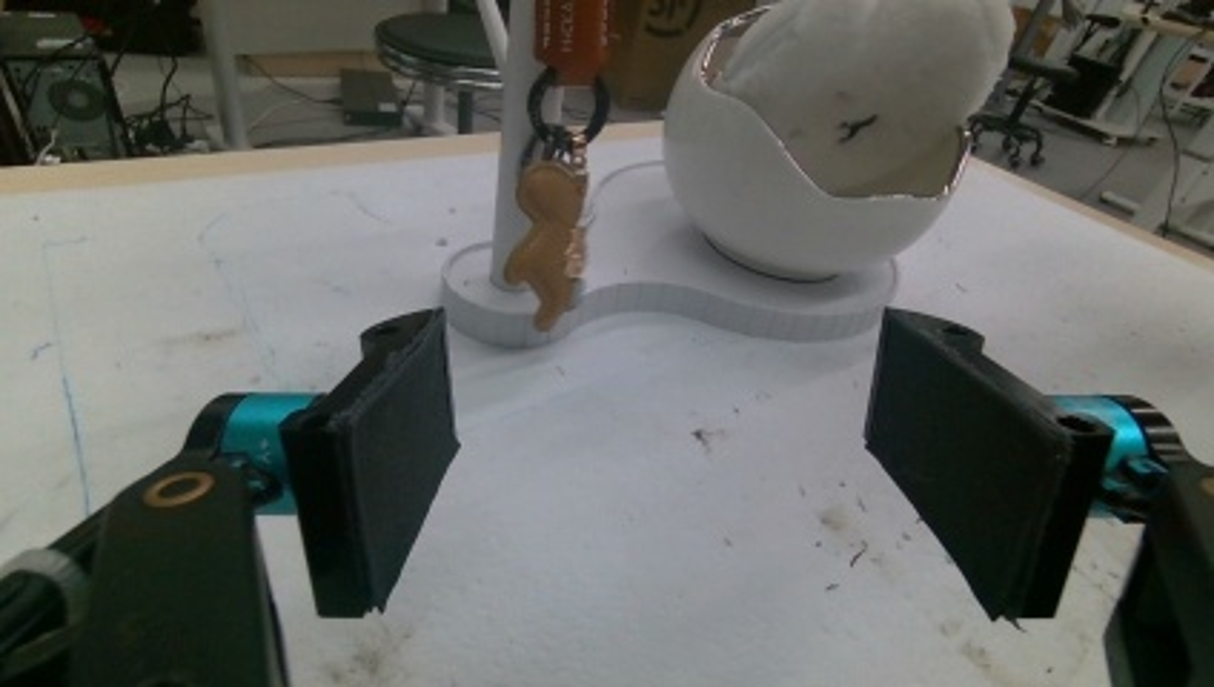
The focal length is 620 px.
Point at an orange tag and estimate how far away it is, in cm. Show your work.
Location: (568, 32)
Endpoints: (536, 42), (605, 42)
Size in the image = 605 - 536 = 69 px
True size ≈ 2.1 cm
Distance from the camera = focal length × true size / size in the image = 620 × 2.1 / 69 = 18.9 cm
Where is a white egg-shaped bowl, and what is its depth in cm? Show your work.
Location: (805, 236)
Endpoints: (673, 91), (920, 236)
Size in the image = √((920 - 673)² + (236 - 91)²) = 286 px
True size ≈ 12.4 cm
Distance from the camera = focal length × true size / size in the image = 620 × 12.4 / 286 = 26.9 cm
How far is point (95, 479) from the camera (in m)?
0.16
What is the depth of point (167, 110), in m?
1.68
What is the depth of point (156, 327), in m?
0.21
